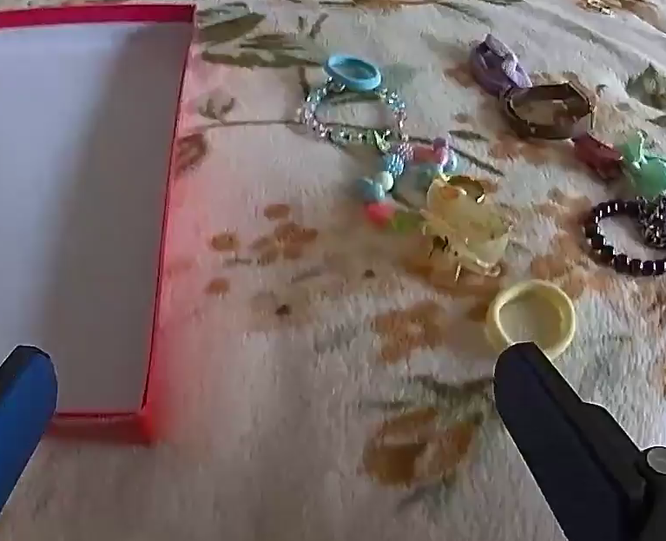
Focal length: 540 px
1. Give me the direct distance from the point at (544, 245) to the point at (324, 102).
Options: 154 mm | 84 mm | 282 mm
154 mm
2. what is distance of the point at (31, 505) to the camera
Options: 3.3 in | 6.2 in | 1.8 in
6.2 in
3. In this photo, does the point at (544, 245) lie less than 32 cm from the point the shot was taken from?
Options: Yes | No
Yes
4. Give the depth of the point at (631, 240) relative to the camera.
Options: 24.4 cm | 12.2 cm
24.4 cm
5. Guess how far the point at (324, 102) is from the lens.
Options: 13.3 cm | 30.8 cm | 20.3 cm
30.8 cm
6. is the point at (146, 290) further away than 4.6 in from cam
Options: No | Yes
Yes
